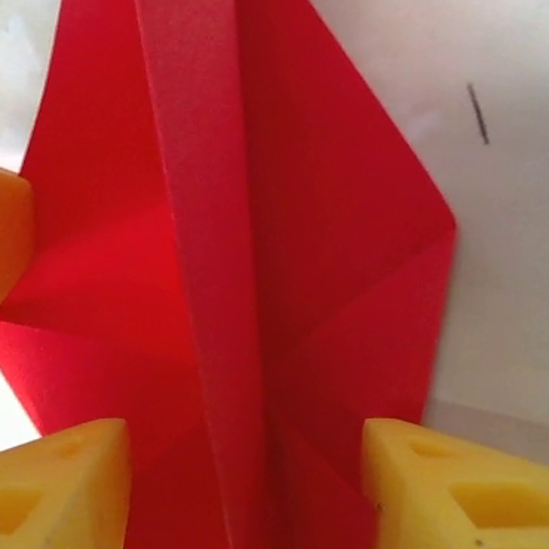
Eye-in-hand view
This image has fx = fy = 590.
Question: After going 4 cm forward, am I still short of the red paper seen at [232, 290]?
Answer: No

Question: alignment move for the red paper?
Answer: Move 0.3 cm to the left and 1.8 cm up to align with the red paper.

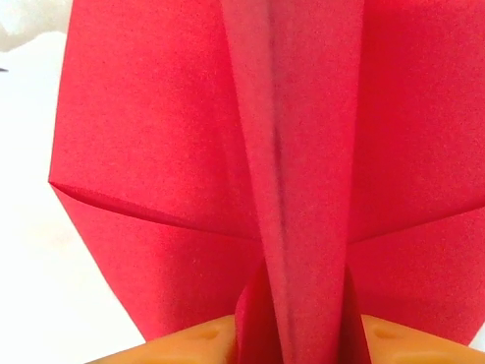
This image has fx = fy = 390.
Question: After going 3 cm forward, am I still short of the red paper seen at [404, 92]?
Answer: No

Question: alignment move for the red paper seen at [404, 92]?
Answer: Move 2.3 cm to the right and 5.4 cm up to align with the red paper seen at [404, 92].

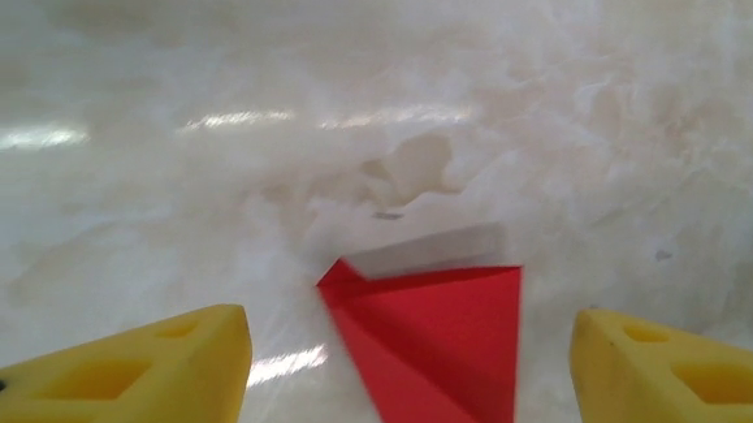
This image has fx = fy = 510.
Question: After going 3 cm forward, am I still short of the red paper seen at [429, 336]?
Answer: Yes

Question: alignment move for the red paper?
Answer: Move 0.7 cm to the right and 7.0 cm down to align with the red paper.

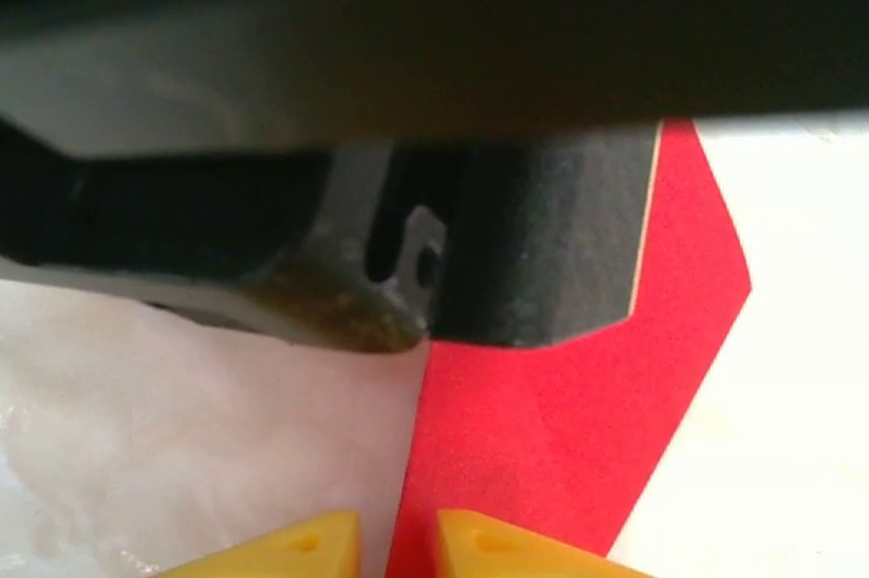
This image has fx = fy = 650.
Question: After going 8.3 cm forward, am I still short of the red paper sheet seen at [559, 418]?
Answer: No

